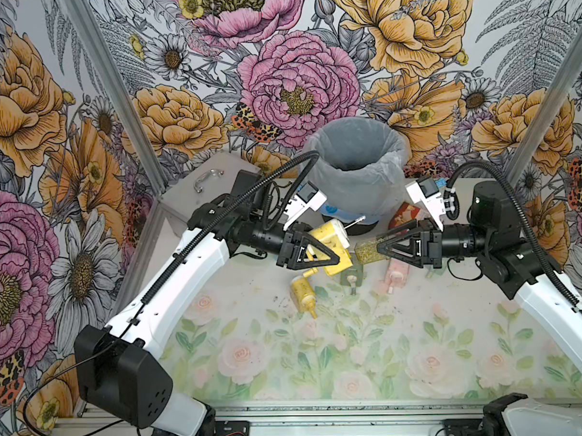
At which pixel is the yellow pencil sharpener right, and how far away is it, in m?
(303, 295), 0.883 m
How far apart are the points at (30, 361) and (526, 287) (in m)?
0.90
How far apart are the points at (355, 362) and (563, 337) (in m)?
0.49
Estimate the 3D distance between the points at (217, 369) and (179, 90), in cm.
73.9
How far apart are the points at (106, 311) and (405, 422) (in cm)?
80.0
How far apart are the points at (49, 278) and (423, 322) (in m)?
0.85
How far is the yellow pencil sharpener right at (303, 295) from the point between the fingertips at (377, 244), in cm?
31.3
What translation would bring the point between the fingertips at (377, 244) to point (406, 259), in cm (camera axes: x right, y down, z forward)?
4.2, 2.2, -3.9
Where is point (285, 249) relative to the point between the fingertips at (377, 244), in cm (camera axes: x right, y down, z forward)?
-15.9, 0.7, -3.6
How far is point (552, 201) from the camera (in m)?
1.05
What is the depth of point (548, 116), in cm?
105.0
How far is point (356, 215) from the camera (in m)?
0.99
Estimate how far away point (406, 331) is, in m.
0.91
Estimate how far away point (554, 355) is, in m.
0.87
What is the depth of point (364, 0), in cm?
84.8
